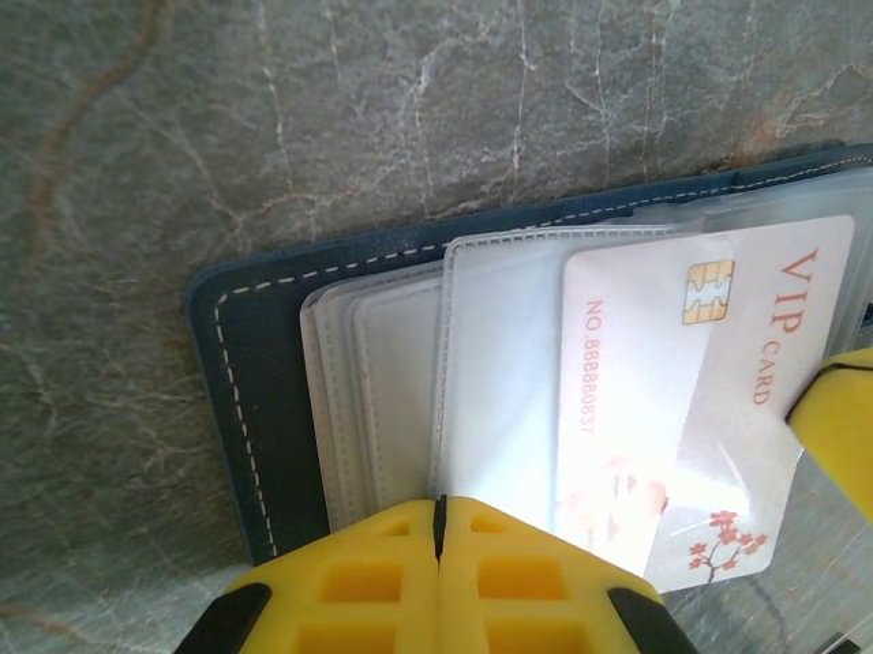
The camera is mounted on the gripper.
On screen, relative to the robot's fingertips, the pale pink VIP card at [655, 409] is higher.
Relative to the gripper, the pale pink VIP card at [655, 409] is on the right.
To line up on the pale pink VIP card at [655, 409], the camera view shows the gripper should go up.
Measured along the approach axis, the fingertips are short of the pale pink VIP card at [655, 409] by 0.6 inches.
